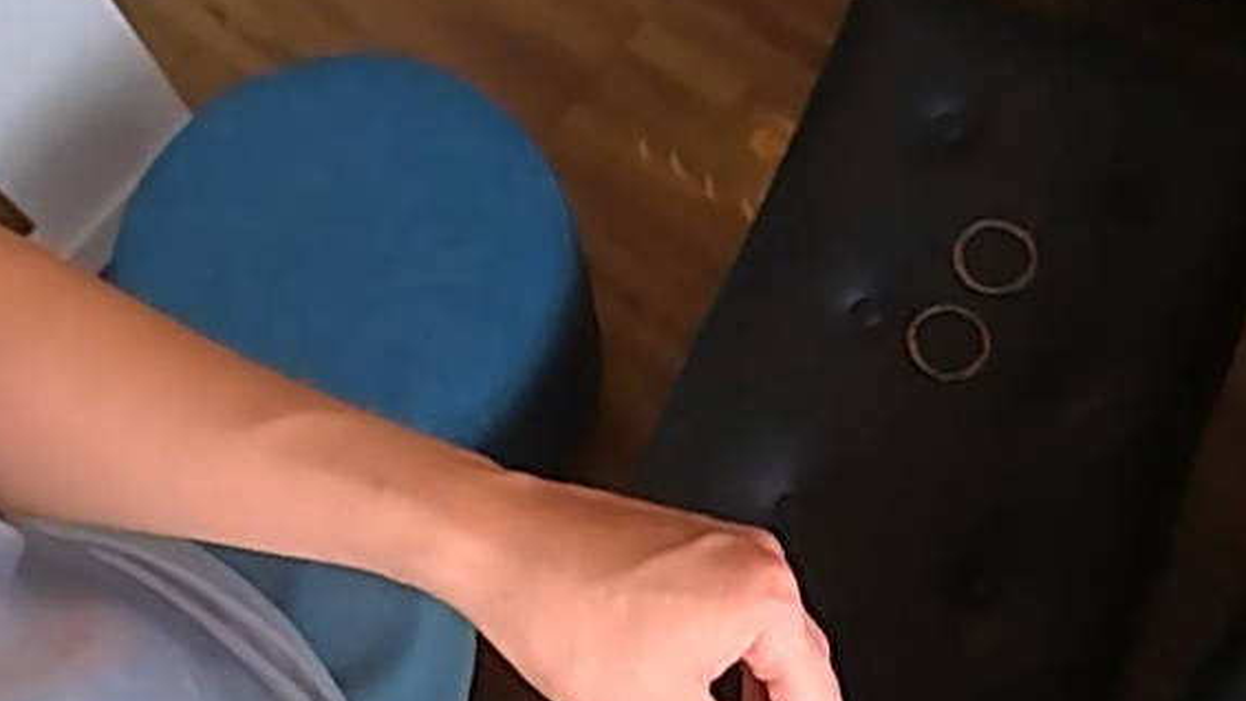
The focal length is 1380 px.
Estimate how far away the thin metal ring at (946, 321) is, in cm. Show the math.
Edges: (904, 343), (992, 343)
Real size ≈ 6.1 cm
Size in the image = 992 − 904 = 88 px
Distance = focal length × real size ÷ size in the image = 1380 × 6.1 ÷ 88 = 95.7 cm
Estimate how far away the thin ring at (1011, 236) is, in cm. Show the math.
Edges: (950, 258), (1039, 258)
Real size ≈ 6.3 cm
Size in the image = 1039 − 950 = 89 px
Distance = focal length × real size ÷ size in the image = 1380 × 6.3 ÷ 89 = 97.7 cm
